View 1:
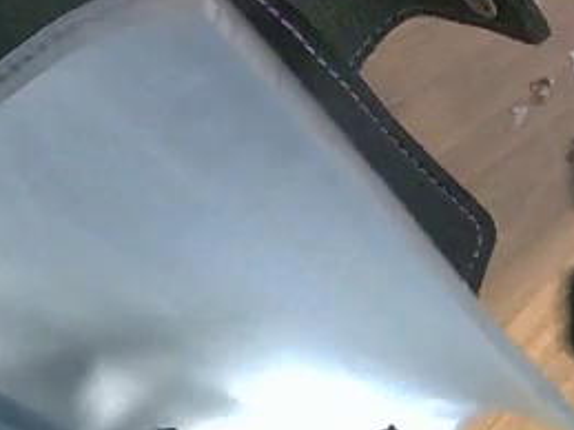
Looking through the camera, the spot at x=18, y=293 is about 11.2 cm away.
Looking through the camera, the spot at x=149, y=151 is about 12.4 cm away.
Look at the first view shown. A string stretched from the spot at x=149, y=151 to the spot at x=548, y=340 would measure 9.9 cm.
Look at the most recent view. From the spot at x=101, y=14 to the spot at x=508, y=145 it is 9.3 cm.
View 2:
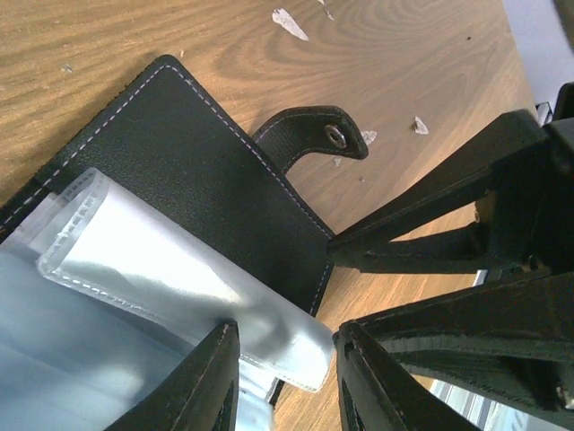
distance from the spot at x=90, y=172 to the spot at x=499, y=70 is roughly 44.0 cm
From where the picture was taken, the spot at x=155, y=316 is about 9.0 cm away.
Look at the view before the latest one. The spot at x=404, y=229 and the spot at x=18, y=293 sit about 7.1 cm from each other.
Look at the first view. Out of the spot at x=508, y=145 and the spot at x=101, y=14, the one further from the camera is the spot at x=508, y=145.
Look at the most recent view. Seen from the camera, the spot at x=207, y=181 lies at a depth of 12.2 cm.
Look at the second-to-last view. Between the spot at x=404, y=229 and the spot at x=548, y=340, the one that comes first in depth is the spot at x=404, y=229.
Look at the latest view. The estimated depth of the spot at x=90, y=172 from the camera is 9.1 cm.
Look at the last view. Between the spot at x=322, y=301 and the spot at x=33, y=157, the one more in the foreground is the spot at x=33, y=157.
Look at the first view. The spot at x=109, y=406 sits 12.0 cm from the camera.
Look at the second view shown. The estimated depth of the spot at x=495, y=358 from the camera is 11.0 cm.
